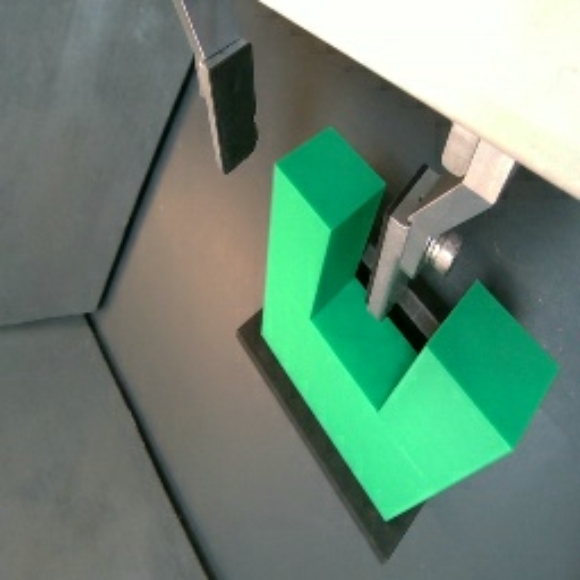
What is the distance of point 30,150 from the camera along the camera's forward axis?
0.281m

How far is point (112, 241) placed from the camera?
1.030 feet

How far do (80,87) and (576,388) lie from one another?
0.342 meters

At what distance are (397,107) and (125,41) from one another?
7.85 inches

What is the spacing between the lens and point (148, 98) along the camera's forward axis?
27.3cm

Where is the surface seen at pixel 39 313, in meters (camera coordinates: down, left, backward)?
(0.017, 0.234, -0.336)

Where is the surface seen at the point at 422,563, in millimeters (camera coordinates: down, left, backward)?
(115, -78, -196)

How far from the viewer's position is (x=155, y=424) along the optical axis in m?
0.311

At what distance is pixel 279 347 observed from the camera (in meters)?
0.197

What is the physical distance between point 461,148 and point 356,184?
0.037 metres

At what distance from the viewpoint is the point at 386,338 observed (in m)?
0.156

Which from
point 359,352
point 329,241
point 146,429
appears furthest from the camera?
point 146,429

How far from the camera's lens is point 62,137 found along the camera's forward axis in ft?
0.915

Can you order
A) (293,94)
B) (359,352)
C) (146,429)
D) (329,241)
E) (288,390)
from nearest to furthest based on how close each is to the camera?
(329,241)
(359,352)
(288,390)
(293,94)
(146,429)

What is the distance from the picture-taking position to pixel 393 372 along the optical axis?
0.149 meters

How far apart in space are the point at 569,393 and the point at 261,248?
0.179 metres

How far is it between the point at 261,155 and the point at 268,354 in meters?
0.105

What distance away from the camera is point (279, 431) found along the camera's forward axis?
0.798 feet

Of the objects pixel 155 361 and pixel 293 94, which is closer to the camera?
pixel 293 94

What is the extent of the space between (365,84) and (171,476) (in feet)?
0.896

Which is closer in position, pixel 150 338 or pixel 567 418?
pixel 567 418

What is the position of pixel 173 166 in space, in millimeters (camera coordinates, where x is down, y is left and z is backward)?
(-76, 90, -289)
